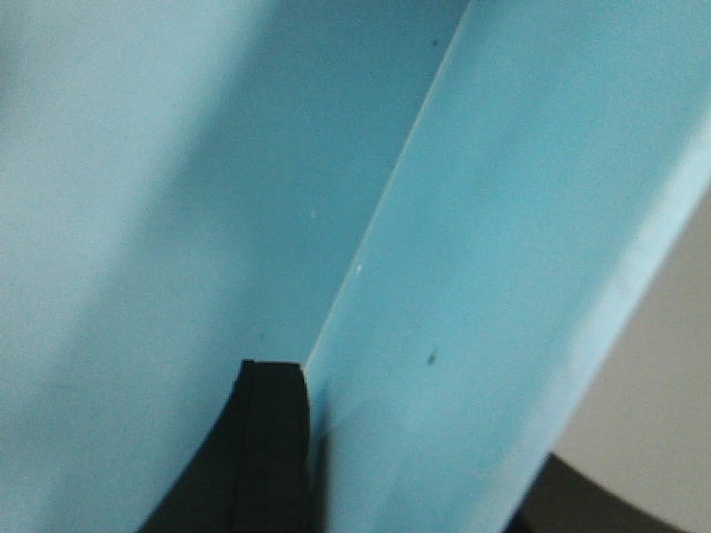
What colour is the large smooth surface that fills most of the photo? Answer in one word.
Blue
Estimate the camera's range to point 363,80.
Point 363,80 is at a depth of 16.9 centimeters.
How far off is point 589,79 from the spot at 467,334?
As the crow flies, the spot at 467,334 to point 589,79 is 4.0 centimeters.
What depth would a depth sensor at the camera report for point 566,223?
The camera is separated from point 566,223 by 6.7 centimeters.
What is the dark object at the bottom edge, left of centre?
a black gripper finger
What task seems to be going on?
The gripper is very close to a smooth panel or container, but the exact task isn't clear.
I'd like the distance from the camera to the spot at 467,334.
In this image, the depth of the spot at 467,334 is roughly 7.6 centimeters.
